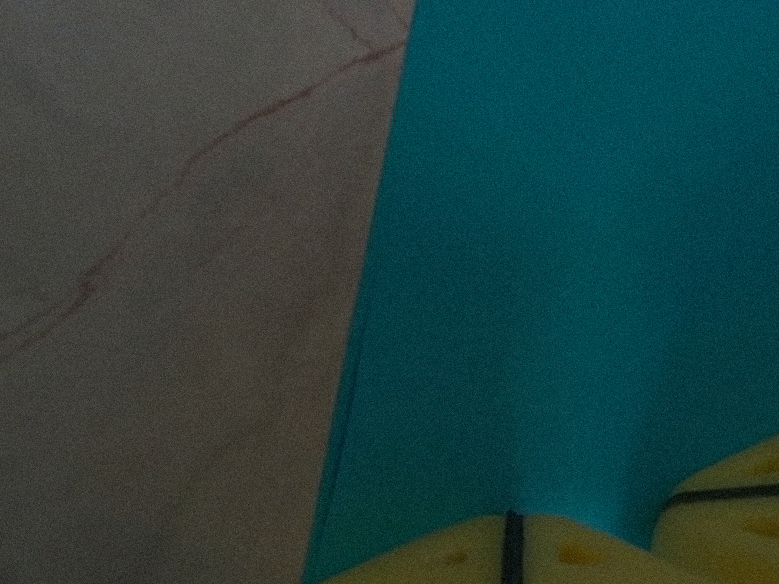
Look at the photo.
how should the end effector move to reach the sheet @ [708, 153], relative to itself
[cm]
2.3 centimetres right, then 4.6 centimetres up, then 1.6 centimetres forward.
